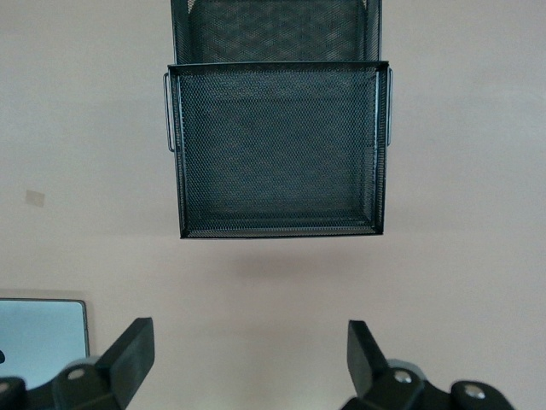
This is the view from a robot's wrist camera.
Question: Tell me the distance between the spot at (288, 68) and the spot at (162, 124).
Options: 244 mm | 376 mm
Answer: 244 mm

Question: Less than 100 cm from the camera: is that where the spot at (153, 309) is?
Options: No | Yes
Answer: Yes

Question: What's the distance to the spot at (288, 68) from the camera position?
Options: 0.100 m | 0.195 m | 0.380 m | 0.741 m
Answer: 0.380 m

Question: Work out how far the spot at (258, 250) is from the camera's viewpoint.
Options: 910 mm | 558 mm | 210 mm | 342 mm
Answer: 558 mm

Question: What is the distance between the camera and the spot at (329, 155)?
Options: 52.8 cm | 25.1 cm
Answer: 52.8 cm

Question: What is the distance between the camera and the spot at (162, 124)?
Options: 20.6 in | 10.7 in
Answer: 20.6 in

